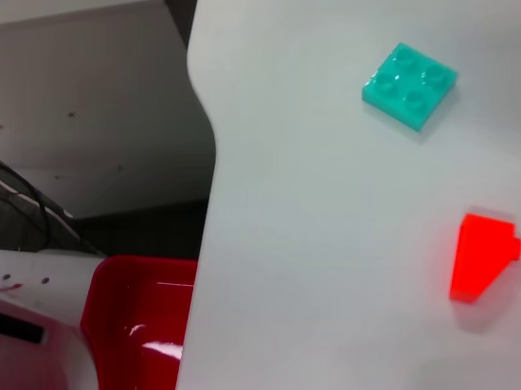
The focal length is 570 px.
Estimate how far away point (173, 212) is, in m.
1.04
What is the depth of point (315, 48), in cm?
28.0
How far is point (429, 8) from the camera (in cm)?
28.3
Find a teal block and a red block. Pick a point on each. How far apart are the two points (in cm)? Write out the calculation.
Teal block: at (409, 84), depth ≈ 25.5 cm
Red block: at (483, 257), depth ≈ 21.7 cm
Gap in the image plane ≈ 7.4 cm
Depth gap = 25.5 − 21.7 = 3.8 cm
Total distance = √(gap in the image plane² + depth gap²) = √(7.4² + 3.8²) = 8.3 cm
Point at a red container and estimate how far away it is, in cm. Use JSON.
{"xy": [140, 313], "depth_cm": 72.4}
